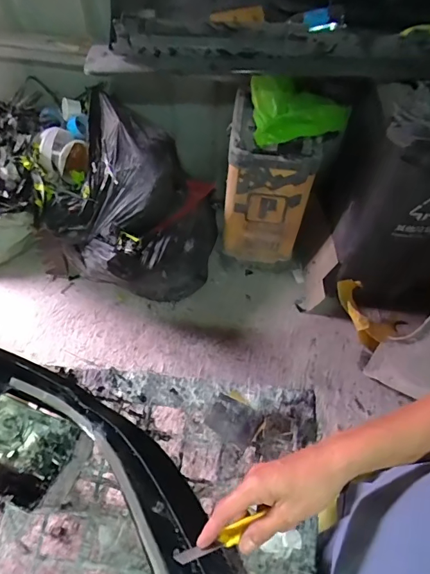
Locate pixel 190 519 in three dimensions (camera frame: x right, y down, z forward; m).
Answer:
(-0.027, 0.265, 0.472)

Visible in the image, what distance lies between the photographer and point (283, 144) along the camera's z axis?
4.181 feet

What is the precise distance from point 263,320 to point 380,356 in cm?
45.6

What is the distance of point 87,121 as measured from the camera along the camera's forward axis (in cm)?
148.9

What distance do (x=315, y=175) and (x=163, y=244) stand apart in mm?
573

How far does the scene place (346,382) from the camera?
1.57 m

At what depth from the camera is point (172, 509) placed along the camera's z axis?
47.2 cm

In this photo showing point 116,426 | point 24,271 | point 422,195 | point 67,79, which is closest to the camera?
point 116,426

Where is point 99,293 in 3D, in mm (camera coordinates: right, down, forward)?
(-491, 29, 1754)

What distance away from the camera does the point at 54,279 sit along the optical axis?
175.2cm

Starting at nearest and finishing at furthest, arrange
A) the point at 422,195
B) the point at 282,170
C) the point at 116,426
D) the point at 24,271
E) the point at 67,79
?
1. the point at 116,426
2. the point at 422,195
3. the point at 282,170
4. the point at 67,79
5. the point at 24,271

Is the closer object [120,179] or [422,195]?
[422,195]

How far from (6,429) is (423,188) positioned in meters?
1.20

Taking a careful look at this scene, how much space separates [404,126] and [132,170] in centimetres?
86.2

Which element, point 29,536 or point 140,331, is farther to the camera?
point 140,331

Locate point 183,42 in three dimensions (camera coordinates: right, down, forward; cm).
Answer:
(-7.2, -56.3, 95.3)

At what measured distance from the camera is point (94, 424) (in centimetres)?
51.3

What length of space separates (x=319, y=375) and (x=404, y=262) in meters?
0.52

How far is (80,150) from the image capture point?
149.2 centimetres

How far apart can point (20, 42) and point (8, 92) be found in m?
0.27

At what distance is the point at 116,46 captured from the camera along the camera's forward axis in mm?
978

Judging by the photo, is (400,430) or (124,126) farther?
(124,126)

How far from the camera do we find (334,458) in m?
0.40
